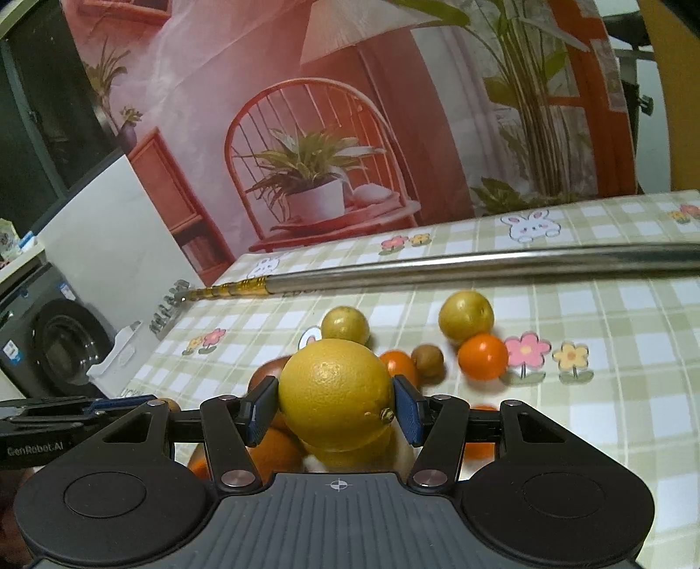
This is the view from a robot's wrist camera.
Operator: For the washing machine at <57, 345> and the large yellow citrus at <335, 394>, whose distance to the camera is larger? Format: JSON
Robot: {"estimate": "washing machine"}
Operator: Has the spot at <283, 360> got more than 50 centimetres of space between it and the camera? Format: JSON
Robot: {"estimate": false}
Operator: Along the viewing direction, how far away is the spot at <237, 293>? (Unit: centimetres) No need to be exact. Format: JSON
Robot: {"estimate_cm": 57}
